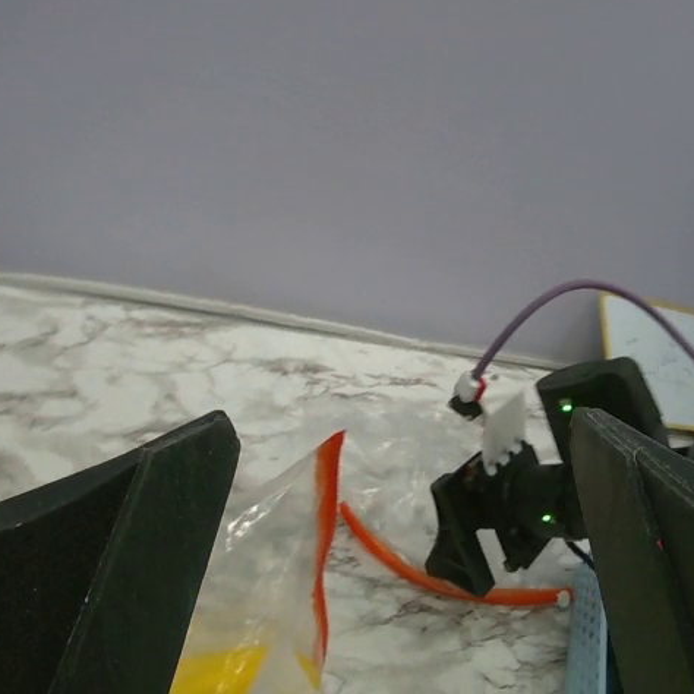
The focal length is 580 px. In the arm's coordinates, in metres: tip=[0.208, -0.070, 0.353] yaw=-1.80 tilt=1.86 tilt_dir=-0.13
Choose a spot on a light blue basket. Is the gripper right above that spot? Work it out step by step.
Light blue basket: at (579, 671)
Spot straight below the gripper: below the image
Gap right in the image: about 0.254 m
Gap up in the image: about 0.137 m
Image right, in the arm's axes = (cos(yaw), sin(yaw)) = (cos(-1.80), sin(-1.80)) = (-0.227, -0.974)
Image up, in the arm's axes = (-sin(yaw), cos(yaw)) = (0.974, -0.227)
Move = gap right * image right + gap up * image up = 0.254 * (-0.227, -0.974) + 0.137 * (0.974, -0.227) = (0.076, -0.278) m
Goal = tip + move = (0.208, -0.070) + (0.076, -0.278) = (0.284, -0.348) m
Length of the move = sqrt(0.076^2 + (-0.278)^2) = 0.288 m
Lined up (within 0.02 m)? 0.288 >= 0.02, so no
